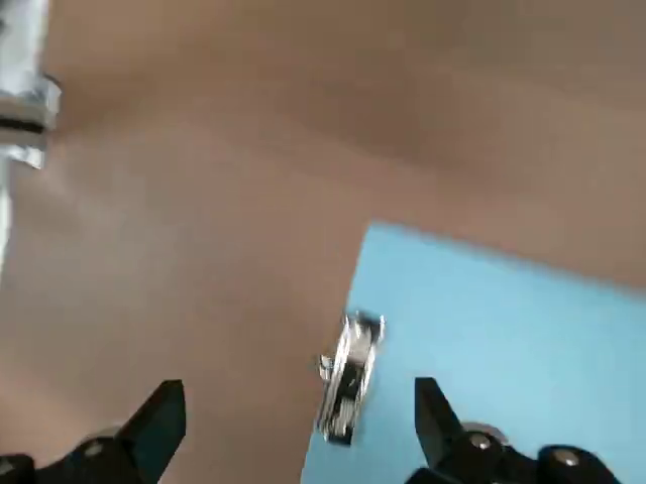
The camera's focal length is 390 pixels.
The camera sees point <212, 294> at a depth of 13 in.
In the depth comparison of point <2, 179> and point <559, 264>, the closer one is point <559, 264>.
The additional distance from the camera to point <145, 42>, beyond point <572, 92>, is 3 in.
In camera coordinates, point <15, 167> has a depth of 15 in.
